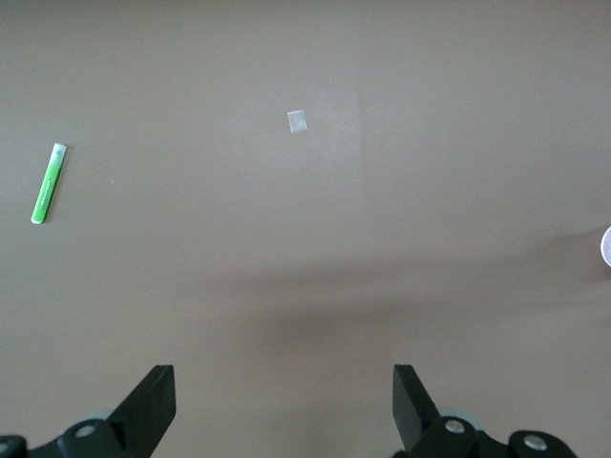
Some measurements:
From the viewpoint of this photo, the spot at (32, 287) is 59.0 cm away.
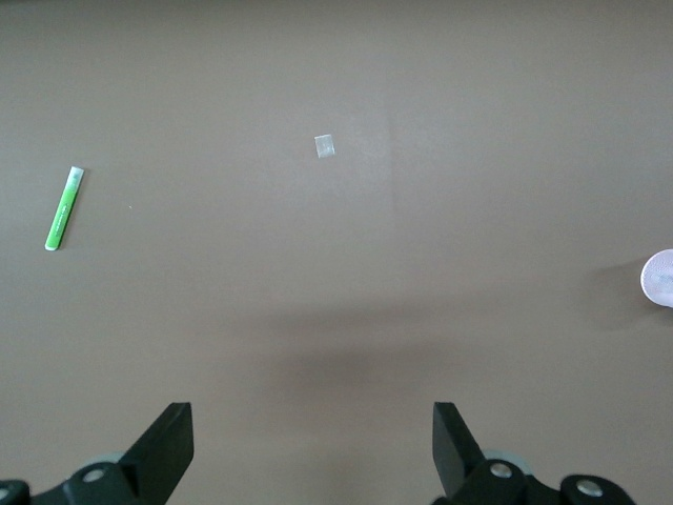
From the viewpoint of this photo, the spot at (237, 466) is 62.9 cm away.
